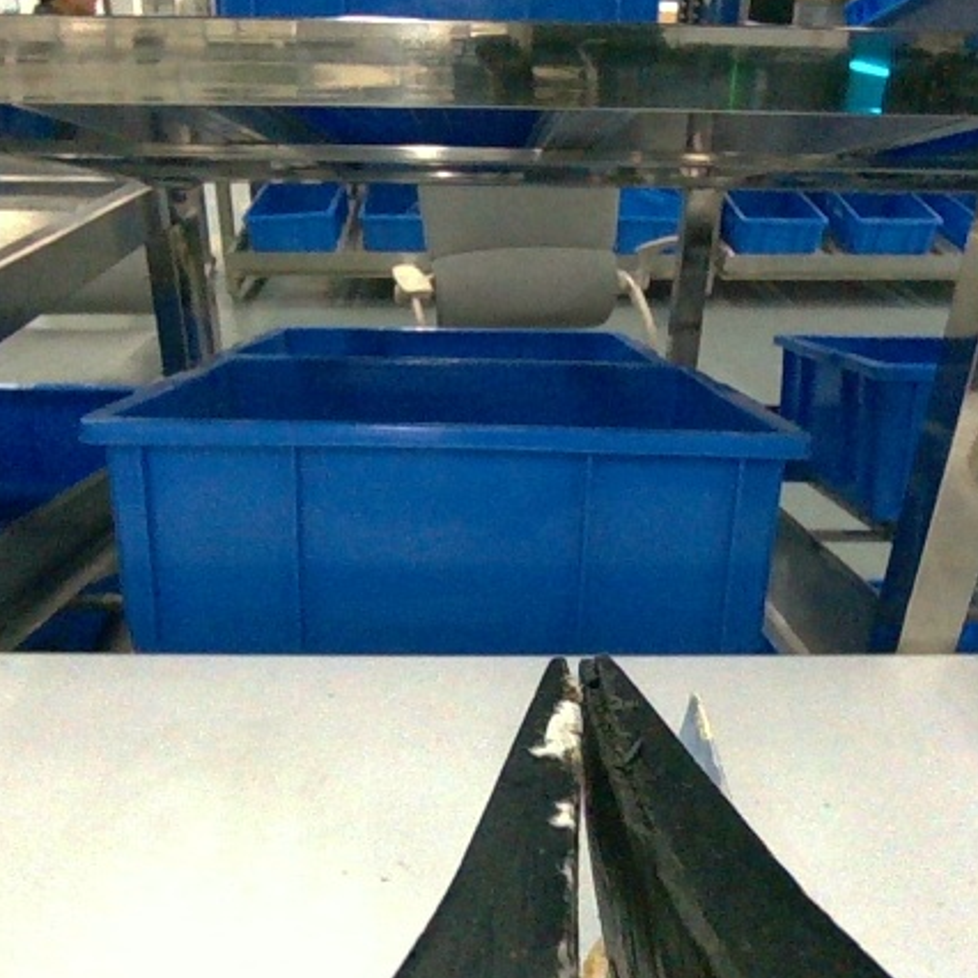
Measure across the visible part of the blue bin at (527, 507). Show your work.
Actual size ~ 43.0 cm
Opposite edges: (114, 502), (773, 511)
Size in the image = sqrt((773 - 114)**2 + (511 - 502)**2) = 659 px
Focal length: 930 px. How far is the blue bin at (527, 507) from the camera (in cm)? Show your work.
Distance = focal length * actual size / size in the image = 930 * 43.0 / 659 = 60.7 cm
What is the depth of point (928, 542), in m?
0.54
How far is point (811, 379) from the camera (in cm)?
112.8
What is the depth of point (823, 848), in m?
0.44
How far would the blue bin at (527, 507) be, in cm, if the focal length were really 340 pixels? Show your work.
Distance = focal length * actual size / size in the image = 340 * 43.0 / 659 = 22.2 cm
